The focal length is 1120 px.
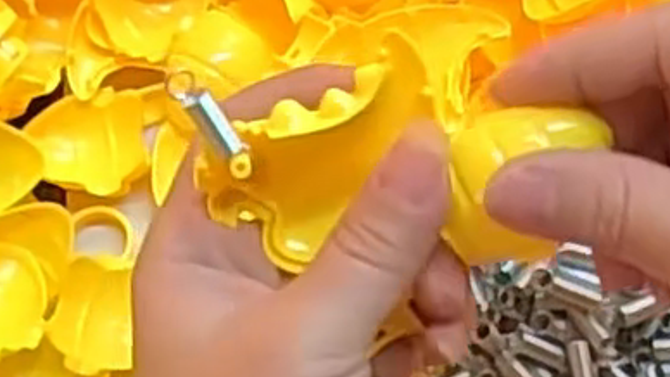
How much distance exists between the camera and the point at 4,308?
376 mm

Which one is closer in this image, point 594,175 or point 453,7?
point 594,175

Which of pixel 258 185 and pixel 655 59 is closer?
pixel 655 59

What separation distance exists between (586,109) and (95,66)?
21.2 cm

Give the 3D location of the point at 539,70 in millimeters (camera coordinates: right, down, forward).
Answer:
(44, -26, 241)

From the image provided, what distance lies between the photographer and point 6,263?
0.38 metres

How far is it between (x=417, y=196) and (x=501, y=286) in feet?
0.34

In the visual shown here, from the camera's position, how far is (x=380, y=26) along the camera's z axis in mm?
391

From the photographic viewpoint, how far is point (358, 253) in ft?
0.79

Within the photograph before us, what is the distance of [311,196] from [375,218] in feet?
0.11

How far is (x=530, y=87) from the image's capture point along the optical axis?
0.802ft

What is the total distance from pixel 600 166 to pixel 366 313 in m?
0.06

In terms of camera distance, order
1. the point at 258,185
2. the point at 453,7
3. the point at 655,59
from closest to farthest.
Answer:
the point at 655,59 < the point at 258,185 < the point at 453,7

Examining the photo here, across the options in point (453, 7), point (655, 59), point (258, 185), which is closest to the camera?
point (655, 59)

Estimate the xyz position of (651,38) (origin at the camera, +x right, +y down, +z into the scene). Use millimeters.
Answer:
(64, -30, 226)

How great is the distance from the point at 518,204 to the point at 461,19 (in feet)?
0.57

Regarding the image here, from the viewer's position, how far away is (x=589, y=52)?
23.4 cm

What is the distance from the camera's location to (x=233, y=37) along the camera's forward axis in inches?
16.11

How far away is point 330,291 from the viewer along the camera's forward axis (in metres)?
0.24

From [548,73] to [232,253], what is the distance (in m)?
0.08

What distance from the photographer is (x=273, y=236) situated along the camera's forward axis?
27.6 cm

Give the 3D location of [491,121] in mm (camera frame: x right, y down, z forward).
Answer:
(34, -15, 246)
